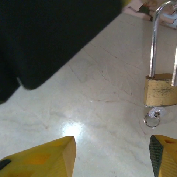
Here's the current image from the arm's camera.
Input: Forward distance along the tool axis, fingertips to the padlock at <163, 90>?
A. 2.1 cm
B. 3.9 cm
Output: B
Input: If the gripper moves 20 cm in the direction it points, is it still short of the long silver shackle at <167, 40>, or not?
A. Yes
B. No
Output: B
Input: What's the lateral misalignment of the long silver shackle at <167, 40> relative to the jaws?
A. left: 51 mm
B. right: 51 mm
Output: B
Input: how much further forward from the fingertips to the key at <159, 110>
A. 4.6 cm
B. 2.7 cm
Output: A
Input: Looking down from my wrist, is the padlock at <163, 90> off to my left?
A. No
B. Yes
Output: A
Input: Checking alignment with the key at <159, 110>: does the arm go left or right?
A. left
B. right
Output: B
